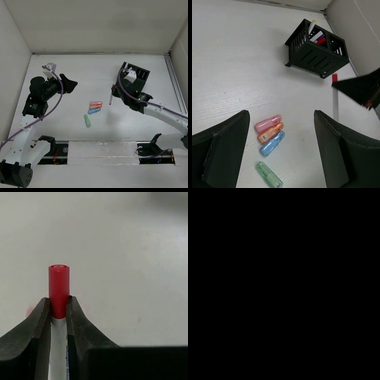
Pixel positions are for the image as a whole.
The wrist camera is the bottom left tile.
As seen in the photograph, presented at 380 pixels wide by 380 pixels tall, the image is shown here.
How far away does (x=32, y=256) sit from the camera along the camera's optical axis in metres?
0.367

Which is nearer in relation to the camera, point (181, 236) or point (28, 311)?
point (181, 236)

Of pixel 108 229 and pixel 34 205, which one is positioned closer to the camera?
pixel 108 229

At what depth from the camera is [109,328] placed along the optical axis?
320 mm

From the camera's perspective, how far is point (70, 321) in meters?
0.104

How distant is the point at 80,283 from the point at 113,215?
104 mm

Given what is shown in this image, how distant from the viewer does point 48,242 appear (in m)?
0.359

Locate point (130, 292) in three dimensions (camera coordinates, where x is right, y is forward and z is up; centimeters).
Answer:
(4.5, 31.5, -0.8)

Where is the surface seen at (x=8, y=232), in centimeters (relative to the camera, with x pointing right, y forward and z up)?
(-14.2, 38.5, 8.9)

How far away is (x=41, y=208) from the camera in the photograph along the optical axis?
1.206 feet

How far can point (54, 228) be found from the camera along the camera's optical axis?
0.357 meters

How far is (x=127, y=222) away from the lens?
322mm

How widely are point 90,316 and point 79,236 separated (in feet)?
0.370

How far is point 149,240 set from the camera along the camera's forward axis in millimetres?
312

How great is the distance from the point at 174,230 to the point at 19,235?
0.230 meters

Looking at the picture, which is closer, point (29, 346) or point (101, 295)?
point (29, 346)
